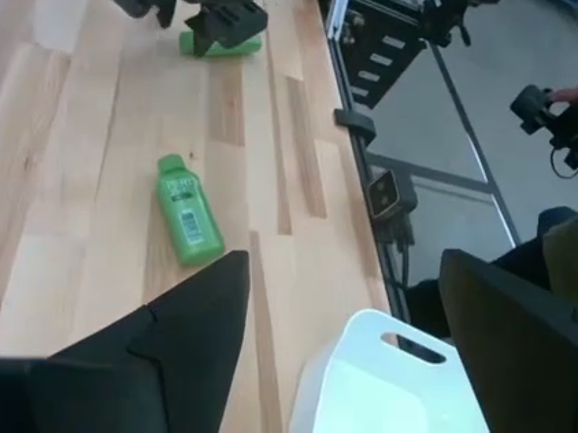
Q1. If the green mini bottle located at (193, 229) switched sides relative to the gripper, would it end up on the camera's right?
(A) yes (B) no
A1. A

Q2. Would nudging the camera rightward bring the green mini bottle located at (193, 229) closer to the middle of the view?
(A) yes (B) no
A2. B

Q3. To slide the cap located at (173, 163) toward the centre of the photo, which side of it should I push, left or right?
(A) right (B) left
A3. B

Q4. Does dragging the cap located at (173, 163) rightward take it away from the middle of the image?
(A) no (B) yes
A4. A

